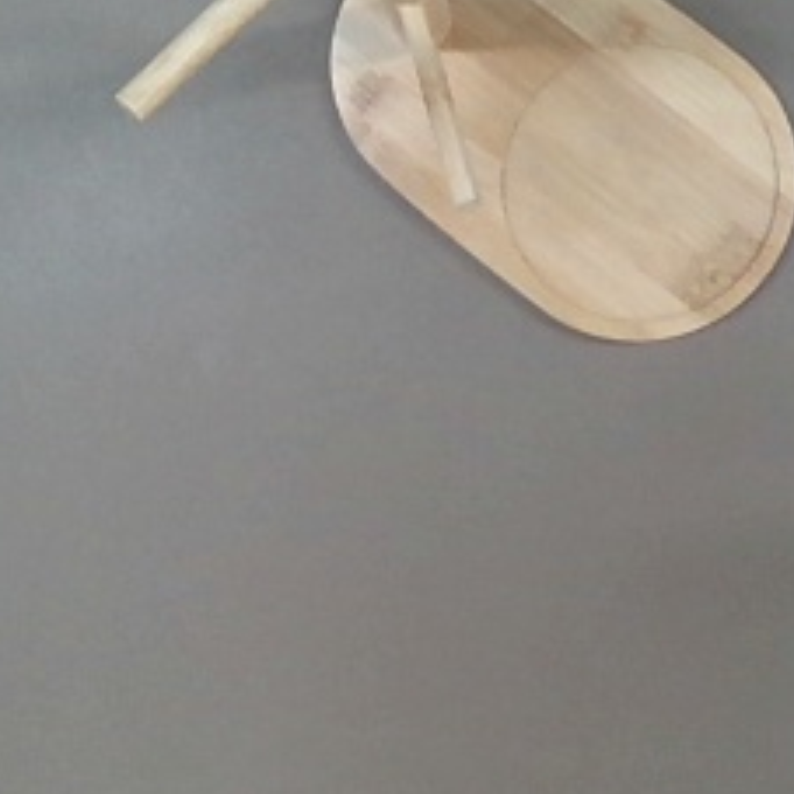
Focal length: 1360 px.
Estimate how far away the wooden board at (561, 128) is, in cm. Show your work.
Real size ≈ 13.4 cm
Edges: (468, 249), (661, 1)
Size in pixels = √((661 - 468)² + (249 - 1)²) = 314 px
Distance from the camera = focal length · real size / size in pixels = 1360 · 13.4 / 314 = 58.0 cm
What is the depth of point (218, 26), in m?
0.35
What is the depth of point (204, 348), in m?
0.61
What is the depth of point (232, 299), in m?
0.61
